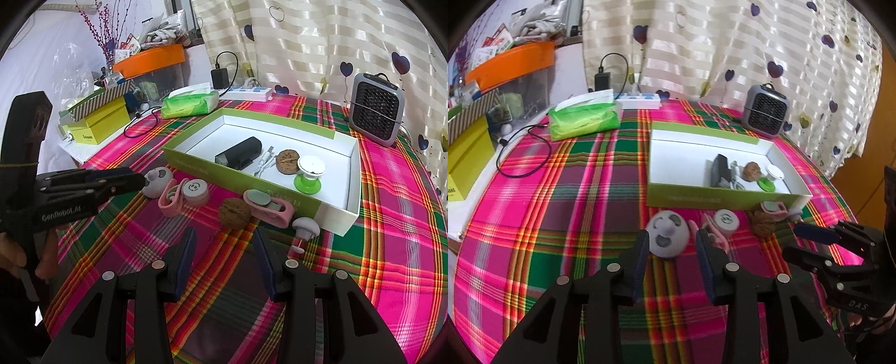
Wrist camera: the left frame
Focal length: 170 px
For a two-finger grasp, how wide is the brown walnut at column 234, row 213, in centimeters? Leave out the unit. 3.0
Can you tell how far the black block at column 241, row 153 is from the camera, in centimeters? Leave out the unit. 20.3
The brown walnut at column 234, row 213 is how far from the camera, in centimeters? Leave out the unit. 14.8
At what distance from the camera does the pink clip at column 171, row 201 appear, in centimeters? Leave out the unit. 18.6
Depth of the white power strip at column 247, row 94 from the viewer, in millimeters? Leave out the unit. 412
